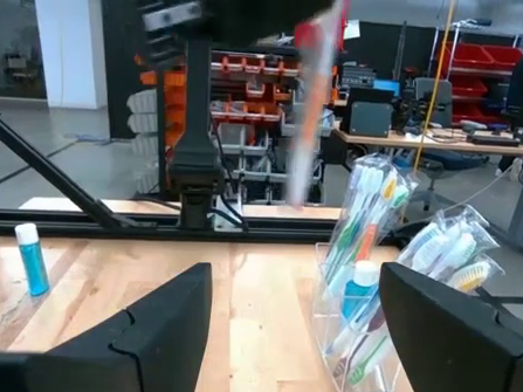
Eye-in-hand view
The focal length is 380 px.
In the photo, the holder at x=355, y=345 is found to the right of the gripper.
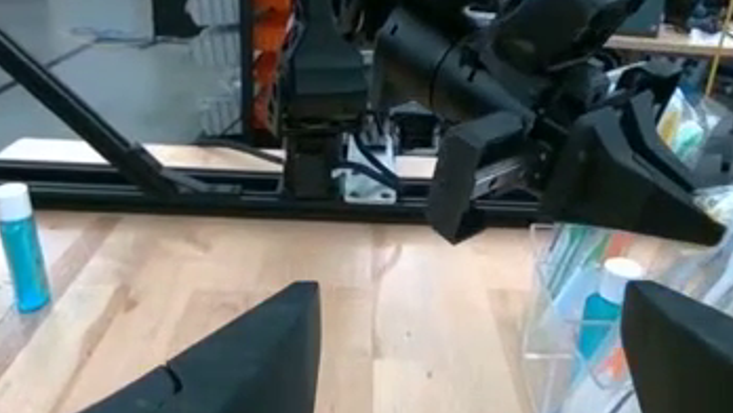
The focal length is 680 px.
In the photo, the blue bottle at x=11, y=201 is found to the left of the gripper.
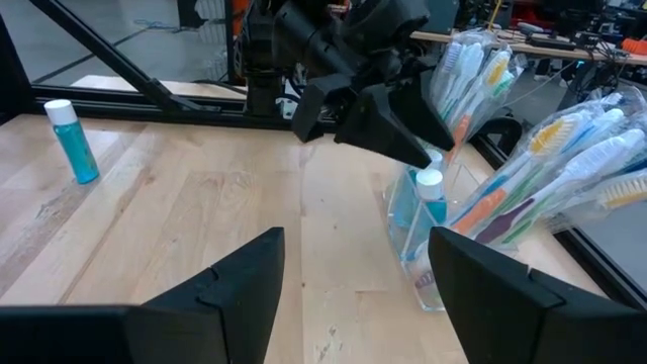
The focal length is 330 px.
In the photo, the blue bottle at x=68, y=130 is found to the left of the gripper.
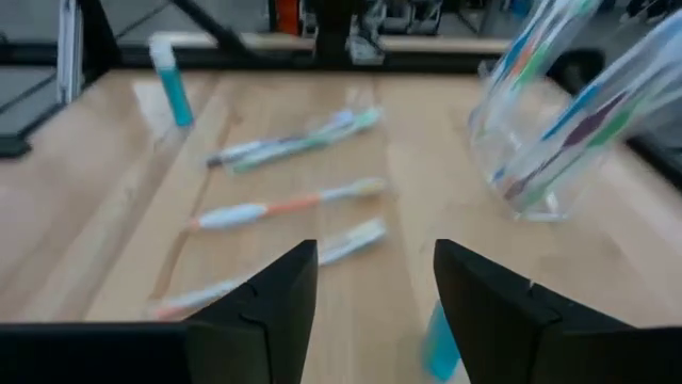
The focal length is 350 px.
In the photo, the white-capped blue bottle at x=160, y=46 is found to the left of the gripper.
